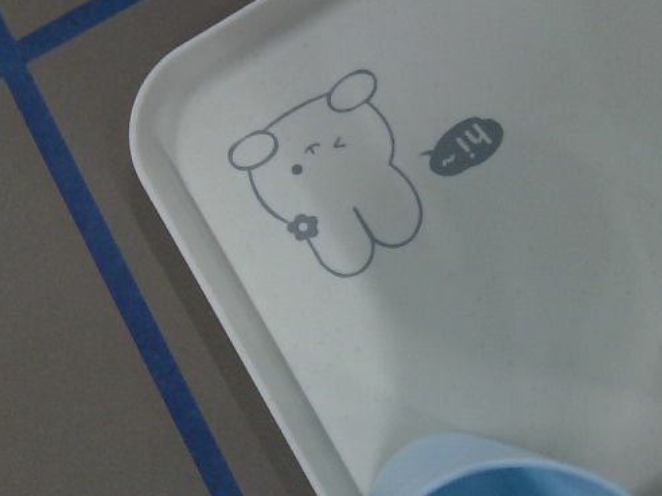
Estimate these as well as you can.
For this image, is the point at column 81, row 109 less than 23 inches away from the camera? Yes
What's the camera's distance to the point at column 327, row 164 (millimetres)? Depth: 245 millimetres.
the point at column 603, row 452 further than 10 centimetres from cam Yes
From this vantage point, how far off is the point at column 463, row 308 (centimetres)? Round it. About 24 centimetres from the camera.
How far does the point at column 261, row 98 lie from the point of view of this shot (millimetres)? Somewhere near 248 millimetres.
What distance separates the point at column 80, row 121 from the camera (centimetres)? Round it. The point at column 80, row 121 sits about 24 centimetres away.
